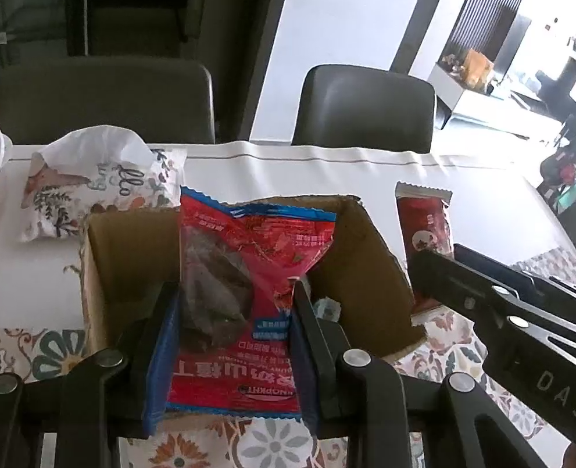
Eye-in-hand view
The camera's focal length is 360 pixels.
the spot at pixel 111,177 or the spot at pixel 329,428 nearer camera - The spot at pixel 329,428.
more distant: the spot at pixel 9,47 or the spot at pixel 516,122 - The spot at pixel 516,122.
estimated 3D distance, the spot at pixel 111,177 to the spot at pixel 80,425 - 360 mm.
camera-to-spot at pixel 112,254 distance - 263 mm.
